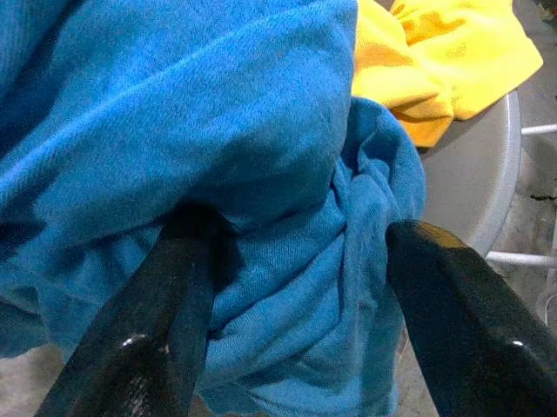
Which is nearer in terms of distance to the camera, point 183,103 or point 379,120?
point 183,103

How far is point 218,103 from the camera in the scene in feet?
0.22

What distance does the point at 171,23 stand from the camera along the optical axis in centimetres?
7.2

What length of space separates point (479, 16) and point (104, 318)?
28.9cm

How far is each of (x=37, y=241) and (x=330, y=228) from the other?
0.07m

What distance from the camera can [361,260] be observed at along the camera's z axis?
3.84 inches

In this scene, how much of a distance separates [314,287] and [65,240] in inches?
2.43

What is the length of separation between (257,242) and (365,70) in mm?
147

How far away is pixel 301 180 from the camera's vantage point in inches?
3.36

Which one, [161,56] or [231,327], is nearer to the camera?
[161,56]

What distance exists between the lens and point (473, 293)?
0.07m

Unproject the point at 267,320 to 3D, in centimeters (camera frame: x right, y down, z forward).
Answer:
(-0.3, 2.9, 9.2)

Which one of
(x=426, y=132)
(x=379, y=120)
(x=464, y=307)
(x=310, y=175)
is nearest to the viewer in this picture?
(x=464, y=307)

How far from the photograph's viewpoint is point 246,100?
6.9cm

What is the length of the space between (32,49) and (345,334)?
0.10 metres

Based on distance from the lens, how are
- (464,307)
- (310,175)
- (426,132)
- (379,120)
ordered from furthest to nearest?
(426,132) → (379,120) → (310,175) → (464,307)

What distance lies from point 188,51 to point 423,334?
0.08 meters

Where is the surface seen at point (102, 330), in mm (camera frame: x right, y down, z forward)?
(-30, 21, 60)

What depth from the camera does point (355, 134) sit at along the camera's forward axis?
13.0 centimetres

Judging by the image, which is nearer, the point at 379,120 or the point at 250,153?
the point at 250,153

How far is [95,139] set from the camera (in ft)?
0.22

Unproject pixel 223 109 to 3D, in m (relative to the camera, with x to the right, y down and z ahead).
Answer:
(-0.011, -0.019, 0.068)

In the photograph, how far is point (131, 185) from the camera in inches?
2.74
